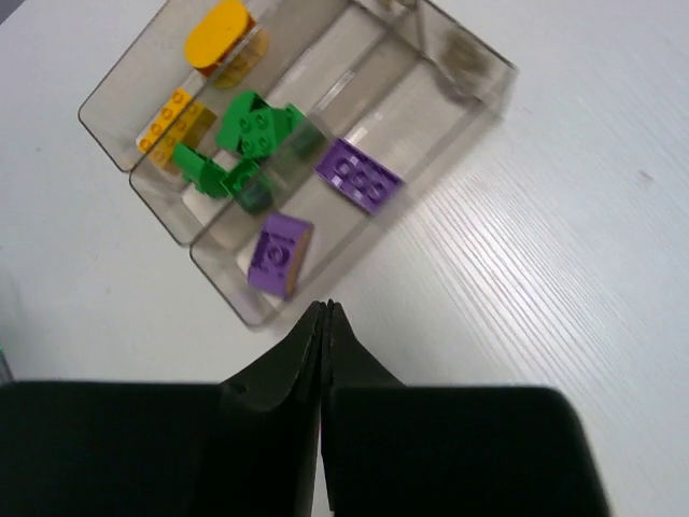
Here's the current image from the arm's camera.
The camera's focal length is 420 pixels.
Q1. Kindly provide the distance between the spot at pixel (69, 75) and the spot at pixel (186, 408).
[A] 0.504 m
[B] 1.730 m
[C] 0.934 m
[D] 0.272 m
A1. [A] 0.504 m

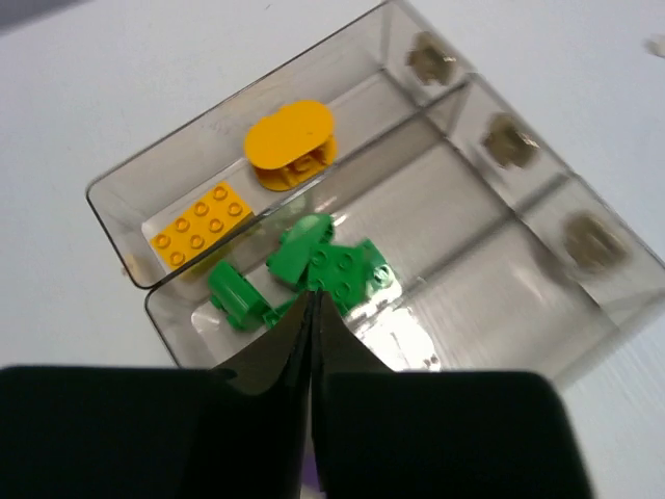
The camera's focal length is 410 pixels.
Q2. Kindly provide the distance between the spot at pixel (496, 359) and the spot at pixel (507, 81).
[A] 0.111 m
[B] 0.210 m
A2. [B] 0.210 m

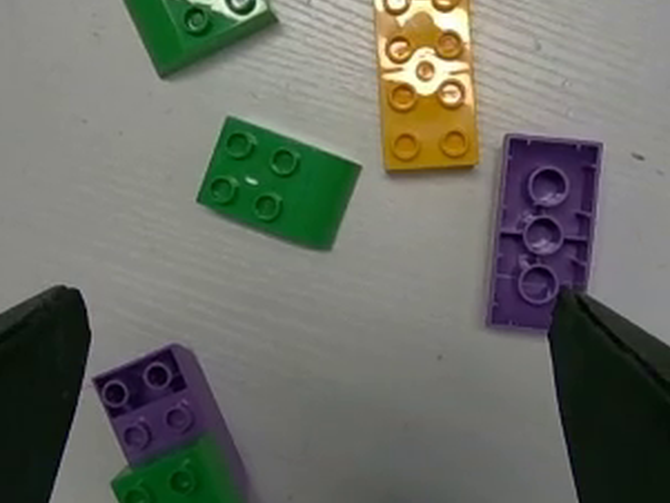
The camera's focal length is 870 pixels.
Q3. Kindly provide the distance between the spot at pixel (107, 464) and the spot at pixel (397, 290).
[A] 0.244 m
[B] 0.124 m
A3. [B] 0.124 m

